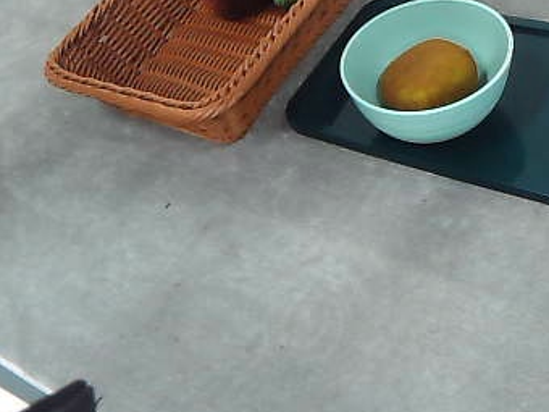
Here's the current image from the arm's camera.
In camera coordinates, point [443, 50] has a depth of 51 centimetres.
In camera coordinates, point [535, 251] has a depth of 44 centimetres.
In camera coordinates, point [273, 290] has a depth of 49 centimetres.
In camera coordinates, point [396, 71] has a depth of 52 centimetres.
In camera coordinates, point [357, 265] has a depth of 48 centimetres.
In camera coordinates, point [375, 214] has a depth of 50 centimetres.
